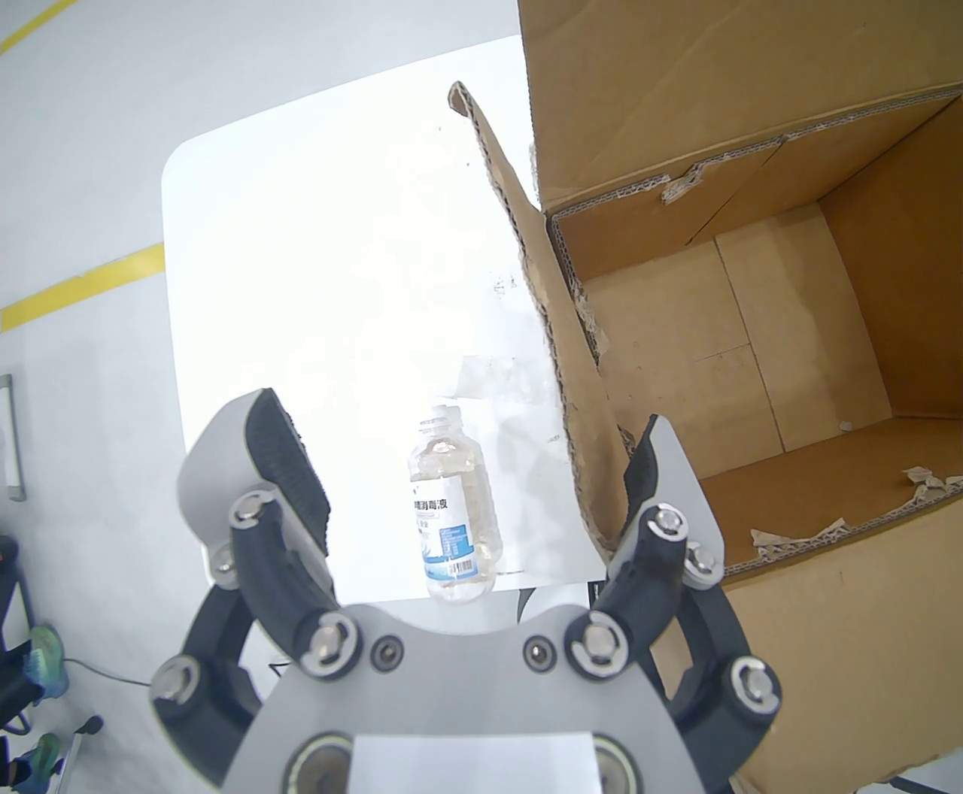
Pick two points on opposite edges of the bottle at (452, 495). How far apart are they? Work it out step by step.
True size ≈ 18.1 cm
Opposite edges: (438, 405), (470, 600)
Size in pixels = sqrt((470 - 438)^2 + (600 - 405)^2) = 198 px
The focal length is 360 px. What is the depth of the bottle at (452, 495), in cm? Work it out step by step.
Distance from the camera = focal length * true size / size in pixels = 360 * 18.1 / 198 = 32.9 cm
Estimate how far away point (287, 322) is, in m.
0.404
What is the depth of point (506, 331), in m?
0.373
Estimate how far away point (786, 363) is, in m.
0.329
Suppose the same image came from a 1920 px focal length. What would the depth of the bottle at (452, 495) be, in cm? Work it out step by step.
Distance from the camera = focal length * true size / size in pixels = 1920 * 18.1 / 198 = 175.5 cm
